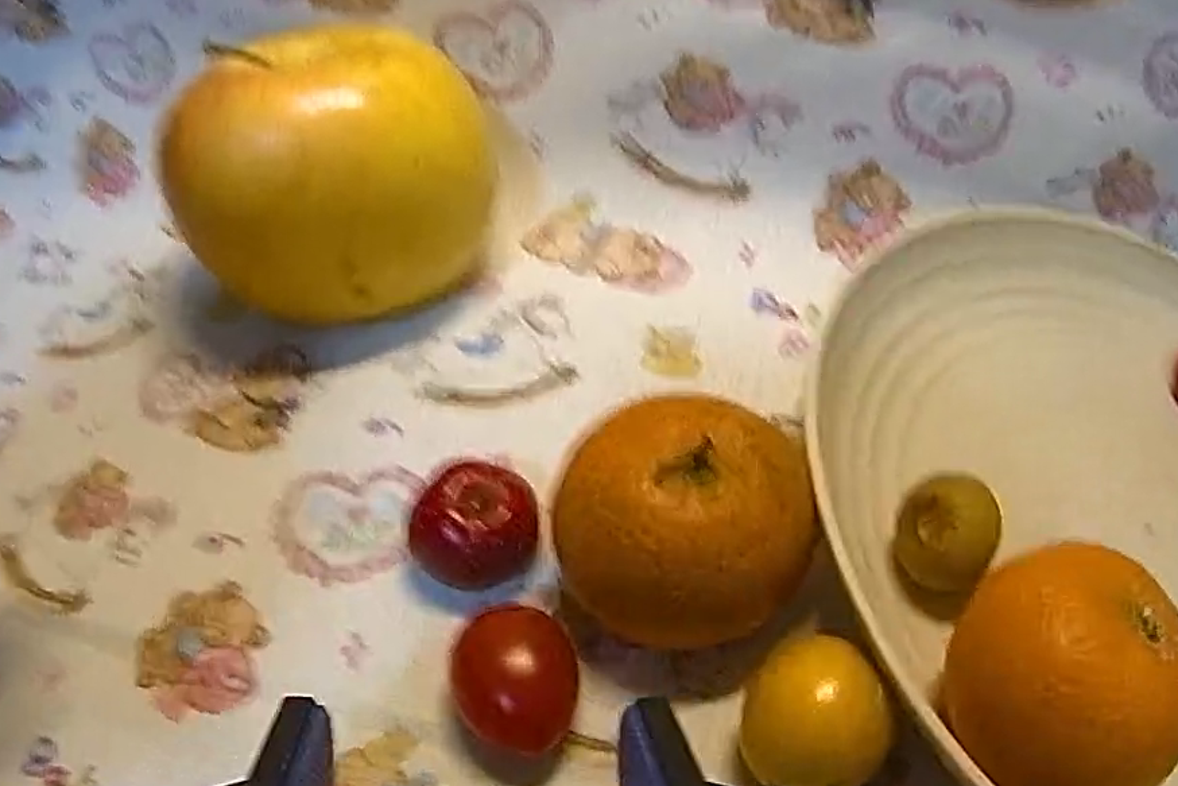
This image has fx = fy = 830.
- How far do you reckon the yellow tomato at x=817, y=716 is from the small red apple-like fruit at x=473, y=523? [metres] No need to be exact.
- Roughly 0.07 metres.
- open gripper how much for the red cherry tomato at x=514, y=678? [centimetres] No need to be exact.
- Around 2 centimetres, I'd say.
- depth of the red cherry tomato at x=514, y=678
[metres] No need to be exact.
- Somewhere near 0.14 metres.
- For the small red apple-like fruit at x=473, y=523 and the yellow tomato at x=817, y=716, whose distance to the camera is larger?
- It's the small red apple-like fruit.
